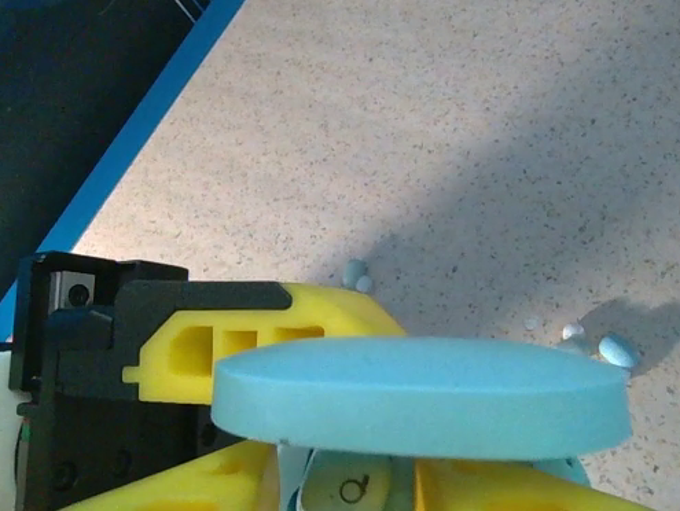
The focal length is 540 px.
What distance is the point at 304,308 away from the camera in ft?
0.36

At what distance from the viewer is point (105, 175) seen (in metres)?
0.62

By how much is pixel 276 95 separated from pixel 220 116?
0.07m

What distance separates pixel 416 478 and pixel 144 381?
0.06 m

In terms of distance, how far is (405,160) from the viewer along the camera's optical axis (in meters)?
0.43

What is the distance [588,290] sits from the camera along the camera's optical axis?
329 millimetres

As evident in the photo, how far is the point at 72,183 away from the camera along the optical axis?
0.62 meters

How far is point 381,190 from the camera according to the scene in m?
0.43

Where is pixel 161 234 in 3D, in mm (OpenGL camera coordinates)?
(-173, 20, -519)

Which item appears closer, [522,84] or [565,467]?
[565,467]

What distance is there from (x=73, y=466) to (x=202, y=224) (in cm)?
39.4

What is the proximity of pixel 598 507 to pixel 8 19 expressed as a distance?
2.078 feet

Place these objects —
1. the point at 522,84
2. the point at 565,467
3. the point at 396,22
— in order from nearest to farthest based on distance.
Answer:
the point at 565,467, the point at 522,84, the point at 396,22

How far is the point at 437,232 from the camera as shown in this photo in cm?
39.2

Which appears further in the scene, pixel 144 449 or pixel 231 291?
pixel 144 449

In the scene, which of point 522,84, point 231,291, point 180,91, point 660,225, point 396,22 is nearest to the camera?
point 231,291

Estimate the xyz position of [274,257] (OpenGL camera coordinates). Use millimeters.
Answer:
(-55, -2, -446)

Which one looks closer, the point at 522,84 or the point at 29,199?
the point at 522,84

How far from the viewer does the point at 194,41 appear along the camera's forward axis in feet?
2.17

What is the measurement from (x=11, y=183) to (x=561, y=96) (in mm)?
545

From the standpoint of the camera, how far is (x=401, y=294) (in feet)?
1.25

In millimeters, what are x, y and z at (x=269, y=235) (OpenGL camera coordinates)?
(-60, 17, -459)

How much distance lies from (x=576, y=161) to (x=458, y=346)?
32.8cm
